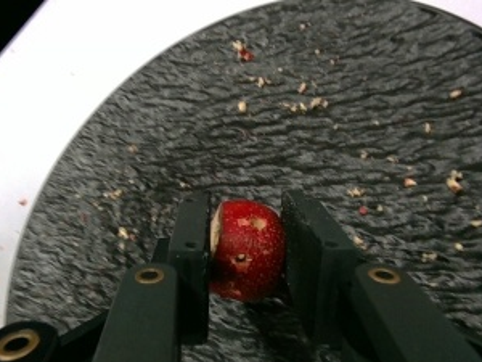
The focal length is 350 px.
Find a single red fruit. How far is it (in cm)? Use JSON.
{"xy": [248, 248], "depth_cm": 8.8}
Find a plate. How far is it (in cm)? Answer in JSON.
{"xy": [296, 102], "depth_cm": 14.6}
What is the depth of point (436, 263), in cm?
9.3
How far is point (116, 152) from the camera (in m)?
0.18
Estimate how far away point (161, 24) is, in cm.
25.8
